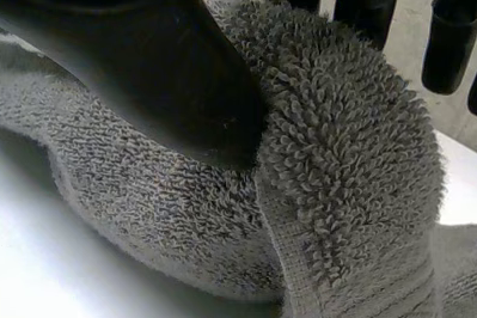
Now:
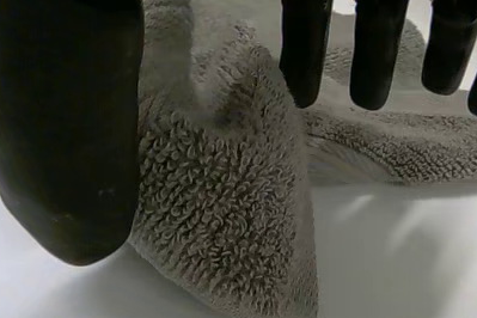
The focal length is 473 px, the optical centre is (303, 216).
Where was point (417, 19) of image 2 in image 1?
out of view
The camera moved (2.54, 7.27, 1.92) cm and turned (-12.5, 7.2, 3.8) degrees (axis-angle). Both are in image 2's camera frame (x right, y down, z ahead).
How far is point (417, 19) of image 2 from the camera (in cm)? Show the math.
Same point in image 1: out of view, so can't triangulate
Depth by eye ≈ 58.5 cm
